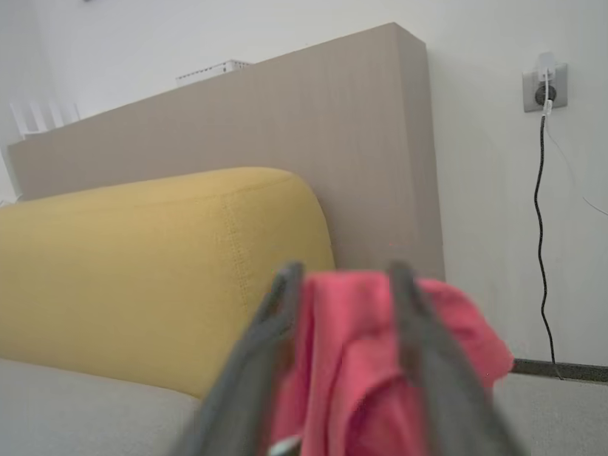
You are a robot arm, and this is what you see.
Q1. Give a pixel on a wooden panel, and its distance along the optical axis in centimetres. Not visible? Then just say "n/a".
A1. (326,131), 75.7 centimetres

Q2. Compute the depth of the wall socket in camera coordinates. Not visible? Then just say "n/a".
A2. 77.5 centimetres or so.

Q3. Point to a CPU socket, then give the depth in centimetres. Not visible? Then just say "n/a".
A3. n/a

